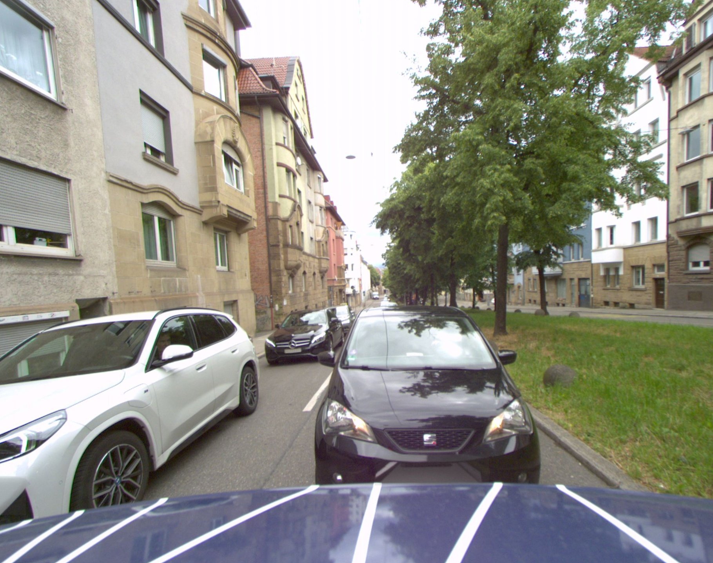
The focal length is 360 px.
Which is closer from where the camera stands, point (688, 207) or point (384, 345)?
point (384, 345)

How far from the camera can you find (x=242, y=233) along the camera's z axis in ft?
54.5

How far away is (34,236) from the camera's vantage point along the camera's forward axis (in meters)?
7.36

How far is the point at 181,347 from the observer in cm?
399

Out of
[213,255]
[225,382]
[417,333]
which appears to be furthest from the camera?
[213,255]

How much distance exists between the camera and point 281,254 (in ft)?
75.1

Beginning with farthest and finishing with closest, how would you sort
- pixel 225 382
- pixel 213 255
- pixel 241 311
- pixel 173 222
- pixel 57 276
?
pixel 241 311 > pixel 213 255 > pixel 173 222 > pixel 57 276 > pixel 225 382

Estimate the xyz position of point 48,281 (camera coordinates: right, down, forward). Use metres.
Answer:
(-6.03, 0.04, 7.40)

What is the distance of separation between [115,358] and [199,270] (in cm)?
929

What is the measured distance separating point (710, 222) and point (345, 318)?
2078 cm

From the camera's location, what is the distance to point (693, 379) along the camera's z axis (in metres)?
4.87

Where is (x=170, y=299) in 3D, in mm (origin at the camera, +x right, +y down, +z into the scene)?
(-5698, 576, 11347)

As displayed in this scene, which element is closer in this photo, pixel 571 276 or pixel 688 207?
pixel 688 207

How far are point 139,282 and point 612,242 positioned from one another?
3098cm

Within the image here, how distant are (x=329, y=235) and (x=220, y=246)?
900 inches

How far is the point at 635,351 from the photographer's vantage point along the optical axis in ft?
22.9

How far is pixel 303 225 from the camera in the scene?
98.1 feet

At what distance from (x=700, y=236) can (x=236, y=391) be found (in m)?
26.6

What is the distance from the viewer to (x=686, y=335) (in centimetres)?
871

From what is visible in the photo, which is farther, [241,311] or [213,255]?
[241,311]

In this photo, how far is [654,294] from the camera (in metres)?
23.3

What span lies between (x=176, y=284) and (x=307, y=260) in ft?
61.3

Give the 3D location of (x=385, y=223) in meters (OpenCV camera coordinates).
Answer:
(1.36, -2.64, 16.67)
